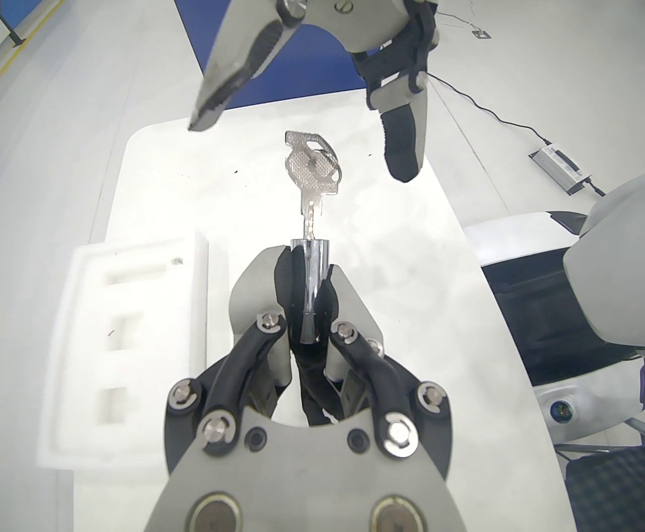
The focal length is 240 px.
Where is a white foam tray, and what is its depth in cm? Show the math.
Position in the image: (128, 335)
Opposite edges: (113, 468), (142, 242)
Size in the image = sqrt((142 - 113)^2 + (468 - 242)^2) = 228 px
Actual size ≈ 28.9 cm
Distance from the camera = focal length * actual size / size in the image = 240 * 28.9 / 228 = 30.4 cm
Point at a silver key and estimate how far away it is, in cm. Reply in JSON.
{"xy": [312, 167], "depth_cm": 11.7}
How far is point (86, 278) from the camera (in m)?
0.342
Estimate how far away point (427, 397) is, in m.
0.069
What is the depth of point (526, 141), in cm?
124.3
